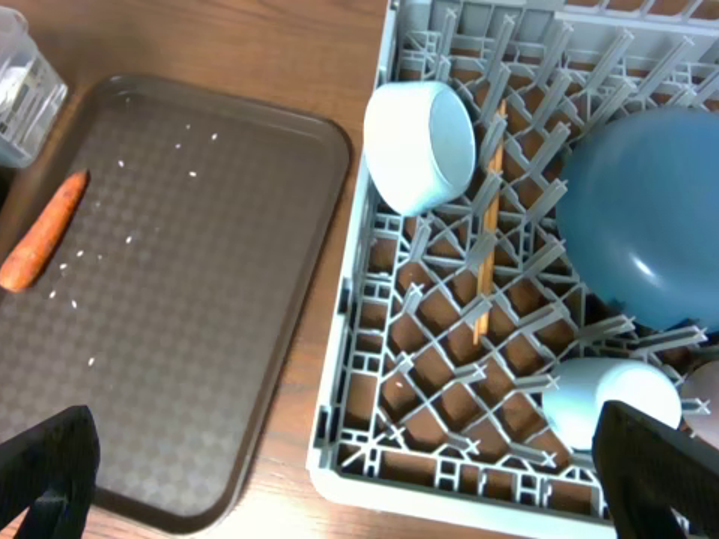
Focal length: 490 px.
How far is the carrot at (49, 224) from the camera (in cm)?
47.6
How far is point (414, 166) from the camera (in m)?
0.381
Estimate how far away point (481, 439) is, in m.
0.419
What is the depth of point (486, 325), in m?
0.431
